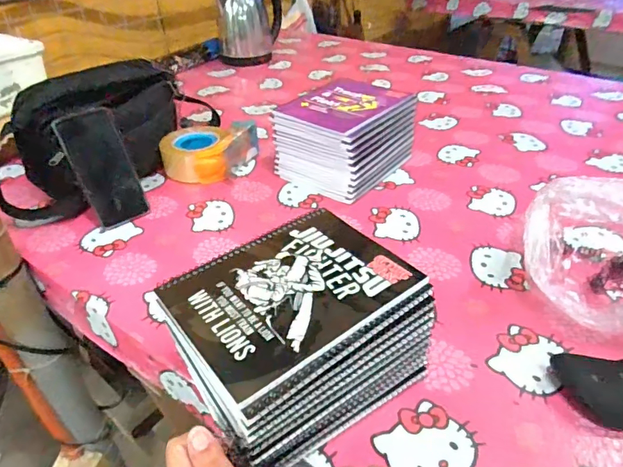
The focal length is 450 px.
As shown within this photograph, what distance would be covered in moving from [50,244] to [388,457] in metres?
0.531

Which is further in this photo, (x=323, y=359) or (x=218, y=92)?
(x=218, y=92)

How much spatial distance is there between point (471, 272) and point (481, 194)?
19.3cm

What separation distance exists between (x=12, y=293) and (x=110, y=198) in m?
0.178

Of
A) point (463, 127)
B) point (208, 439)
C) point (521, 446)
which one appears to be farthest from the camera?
point (463, 127)

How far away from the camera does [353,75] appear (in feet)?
3.960

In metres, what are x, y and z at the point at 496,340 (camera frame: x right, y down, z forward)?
(0.200, 0.116, 0.485)

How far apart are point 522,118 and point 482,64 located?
35.8 cm

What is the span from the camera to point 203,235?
0.640 metres

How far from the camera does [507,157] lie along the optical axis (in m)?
0.805

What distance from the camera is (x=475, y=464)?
383 millimetres

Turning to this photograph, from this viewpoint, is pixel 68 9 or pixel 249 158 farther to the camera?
pixel 68 9

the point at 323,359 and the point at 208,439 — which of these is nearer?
the point at 208,439

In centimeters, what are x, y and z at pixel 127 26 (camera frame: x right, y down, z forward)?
(-52.4, -59.0, 128.1)

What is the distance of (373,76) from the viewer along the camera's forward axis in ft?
3.911

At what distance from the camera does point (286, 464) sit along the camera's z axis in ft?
1.222

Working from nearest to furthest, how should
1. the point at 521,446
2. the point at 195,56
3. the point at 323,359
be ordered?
the point at 323,359
the point at 521,446
the point at 195,56

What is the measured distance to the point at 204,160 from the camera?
751mm

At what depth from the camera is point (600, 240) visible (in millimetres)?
618

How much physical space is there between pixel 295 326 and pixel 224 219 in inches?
13.81

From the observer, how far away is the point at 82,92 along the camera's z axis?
66.2 cm

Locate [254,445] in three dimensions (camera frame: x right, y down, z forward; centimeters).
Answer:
(-4.2, 15.4, 32.7)

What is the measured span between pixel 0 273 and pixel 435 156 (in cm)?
70.0
